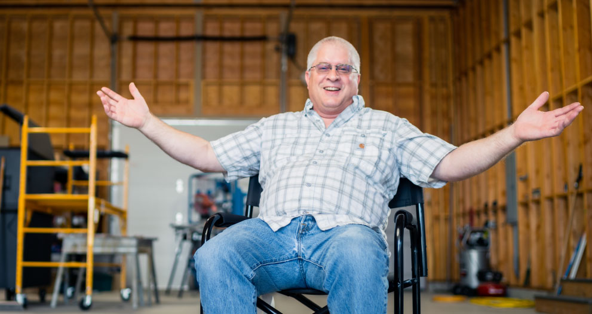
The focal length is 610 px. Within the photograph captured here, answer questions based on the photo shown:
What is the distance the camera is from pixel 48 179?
606cm

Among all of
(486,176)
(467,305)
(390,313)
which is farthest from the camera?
(486,176)

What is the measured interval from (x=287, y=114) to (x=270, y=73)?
7.99 metres

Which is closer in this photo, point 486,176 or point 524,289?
point 524,289

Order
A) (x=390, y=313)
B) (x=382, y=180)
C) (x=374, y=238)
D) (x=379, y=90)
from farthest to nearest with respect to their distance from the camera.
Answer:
(x=379, y=90), (x=390, y=313), (x=382, y=180), (x=374, y=238)

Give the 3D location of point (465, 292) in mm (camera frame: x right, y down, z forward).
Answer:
(2184, 1744, 7879)

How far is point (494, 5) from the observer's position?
27.8 feet

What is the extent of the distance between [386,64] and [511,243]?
13.2 feet

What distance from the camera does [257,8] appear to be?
413 inches

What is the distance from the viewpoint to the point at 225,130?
403 inches

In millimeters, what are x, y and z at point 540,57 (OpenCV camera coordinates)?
(2808, -1144, 6992)

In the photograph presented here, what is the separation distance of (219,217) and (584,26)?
5.28 meters

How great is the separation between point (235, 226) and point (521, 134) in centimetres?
100

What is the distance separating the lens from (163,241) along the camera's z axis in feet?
32.4

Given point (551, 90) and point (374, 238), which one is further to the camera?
point (551, 90)

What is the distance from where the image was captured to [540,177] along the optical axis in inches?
273

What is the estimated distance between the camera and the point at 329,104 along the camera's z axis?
2.43 meters

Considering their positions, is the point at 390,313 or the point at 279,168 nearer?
the point at 279,168

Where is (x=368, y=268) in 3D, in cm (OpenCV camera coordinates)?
(21, 32, 177)

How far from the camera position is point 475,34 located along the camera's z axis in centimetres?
928

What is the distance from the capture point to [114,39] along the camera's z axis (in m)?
10.4

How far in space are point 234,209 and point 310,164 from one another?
5.59 metres

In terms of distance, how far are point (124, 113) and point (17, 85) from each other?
9.09 m
